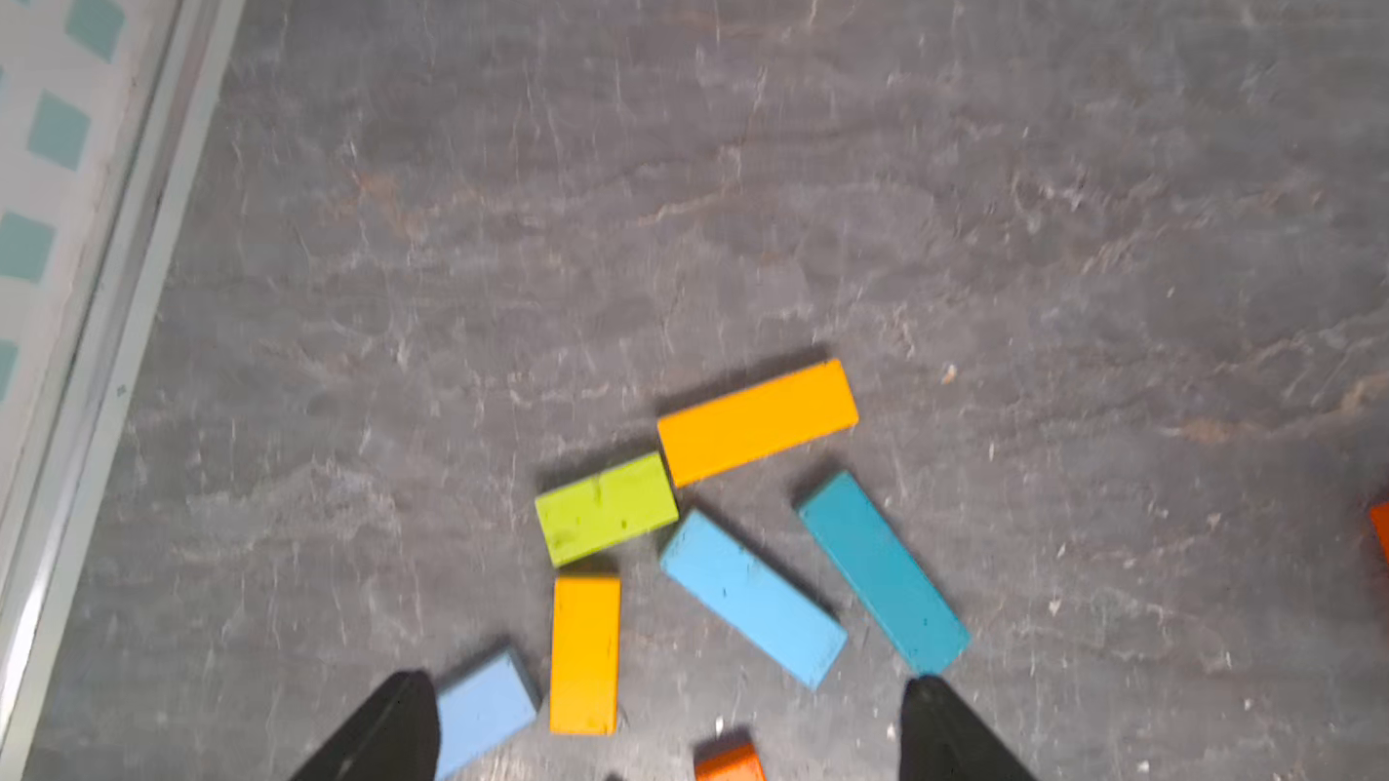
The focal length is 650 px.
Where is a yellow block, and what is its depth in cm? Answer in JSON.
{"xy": [800, 407], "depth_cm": 30.2}
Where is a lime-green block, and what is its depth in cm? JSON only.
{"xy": [617, 504], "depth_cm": 29.5}
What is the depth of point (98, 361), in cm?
32.0
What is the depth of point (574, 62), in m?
0.334
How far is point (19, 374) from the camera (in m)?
0.341
